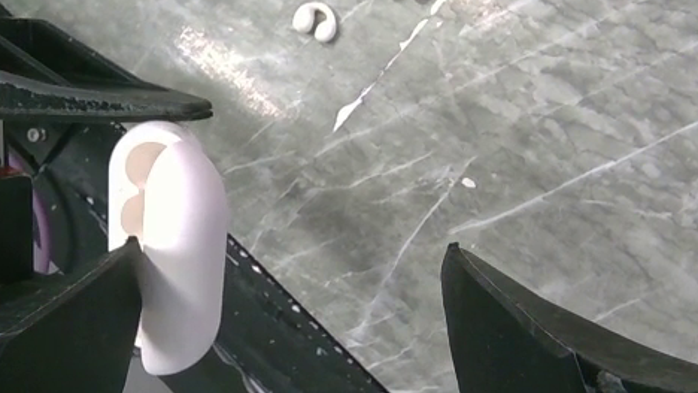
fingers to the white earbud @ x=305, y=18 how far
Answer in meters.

approx. 0.253 m

